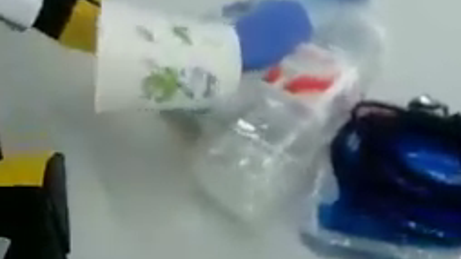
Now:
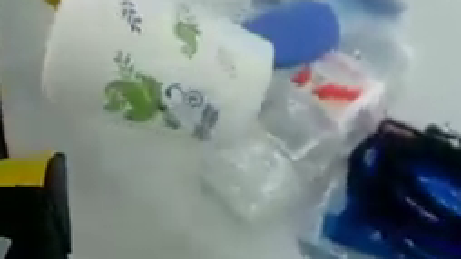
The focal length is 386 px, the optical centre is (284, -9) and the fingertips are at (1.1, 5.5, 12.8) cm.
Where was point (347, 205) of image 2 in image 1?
[339, 193]
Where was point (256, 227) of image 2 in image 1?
[254, 225]
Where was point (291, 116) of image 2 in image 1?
[269, 115]
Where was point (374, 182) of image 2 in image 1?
[361, 166]
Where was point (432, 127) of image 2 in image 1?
[415, 101]
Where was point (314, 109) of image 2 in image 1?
[290, 104]
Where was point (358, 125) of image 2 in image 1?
[335, 112]
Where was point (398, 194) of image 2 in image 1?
[387, 174]
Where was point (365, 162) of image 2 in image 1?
[349, 147]
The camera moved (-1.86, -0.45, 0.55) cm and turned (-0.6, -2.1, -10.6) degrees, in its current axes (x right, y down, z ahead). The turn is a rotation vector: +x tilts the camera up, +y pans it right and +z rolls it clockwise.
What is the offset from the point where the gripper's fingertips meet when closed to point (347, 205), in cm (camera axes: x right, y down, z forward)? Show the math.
Same point in image 1: (339, 193)
Lens distortion: too large to triangulate
Estimated depth ≈ 18.9 cm
Right of the camera ≈ 3.5 cm
Down from the camera ≈ 12.0 cm
From the fingertips = (right, down, depth) − fingertips = (3.5, 12.0, 18.9) − (1.1, 5.5, 12.8) = (2.4, 6.5, 6.1) cm
If I closed now, would that point be between the fingertips? no
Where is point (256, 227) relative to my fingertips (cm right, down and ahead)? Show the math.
Same point in image 1: (254, 225)
Lens distortion: too large to triangulate
Estimated depth ≈ 19.2 cm
Right of the camera ≈ -1.6 cm
Down from the camera ≈ 13.6 cm
From the fingertips = (right, down, depth) − fingertips = (-1.6, 13.6, 19.2) − (1.1, 5.5, 12.8) = (-2.7, 8.1, 6.4) cm
If I closed now, would that point be between the fingertips? no
